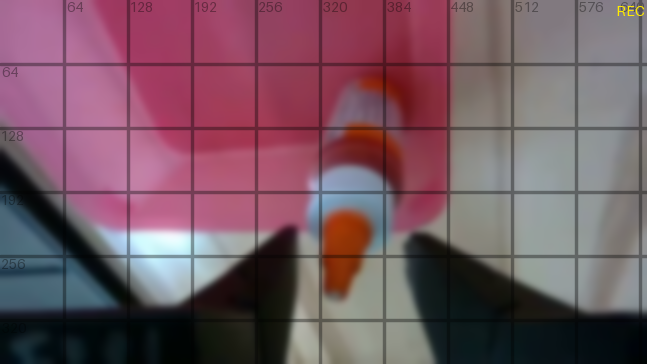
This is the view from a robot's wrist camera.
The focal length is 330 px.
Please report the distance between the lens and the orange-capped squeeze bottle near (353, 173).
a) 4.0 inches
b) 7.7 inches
a) 4.0 inches
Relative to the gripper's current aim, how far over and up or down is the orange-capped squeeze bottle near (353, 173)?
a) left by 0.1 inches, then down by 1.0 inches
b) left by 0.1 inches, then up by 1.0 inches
b) left by 0.1 inches, then up by 1.0 inches
